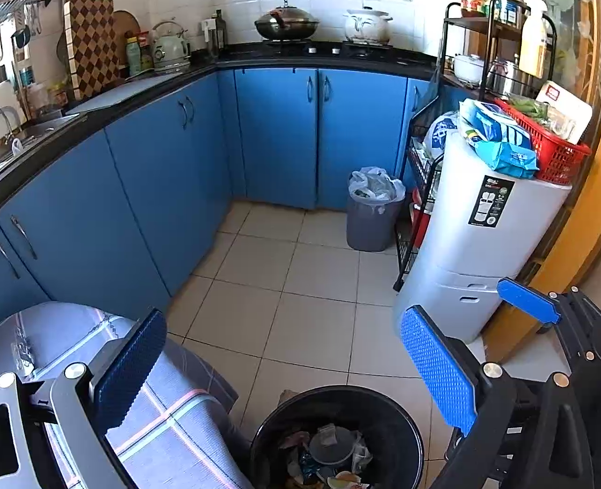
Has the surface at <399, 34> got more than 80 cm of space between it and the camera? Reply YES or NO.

YES

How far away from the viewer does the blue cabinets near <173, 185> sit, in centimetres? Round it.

About 94 cm.

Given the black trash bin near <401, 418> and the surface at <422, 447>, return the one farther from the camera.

The black trash bin near <401, 418>.

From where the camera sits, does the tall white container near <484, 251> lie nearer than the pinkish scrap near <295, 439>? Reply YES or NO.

NO

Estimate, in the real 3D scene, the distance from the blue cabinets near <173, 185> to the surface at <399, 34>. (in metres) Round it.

Somewhere around 1.45 m.

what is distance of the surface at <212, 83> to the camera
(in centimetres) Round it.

That's 106 cm.

